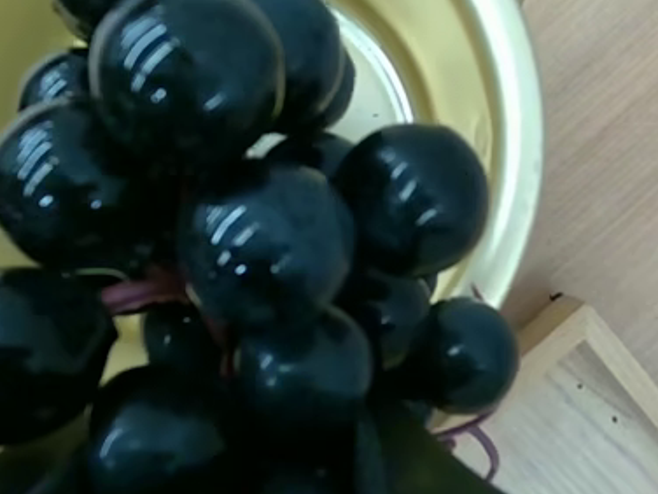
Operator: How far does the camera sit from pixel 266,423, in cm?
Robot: 9.1 cm
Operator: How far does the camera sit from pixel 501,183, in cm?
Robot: 15.5 cm
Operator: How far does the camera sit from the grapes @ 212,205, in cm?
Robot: 8.1 cm
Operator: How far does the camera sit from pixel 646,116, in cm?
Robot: 22.6 cm
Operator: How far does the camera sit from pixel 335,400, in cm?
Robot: 9.1 cm
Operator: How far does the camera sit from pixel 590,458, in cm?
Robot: 22.0 cm
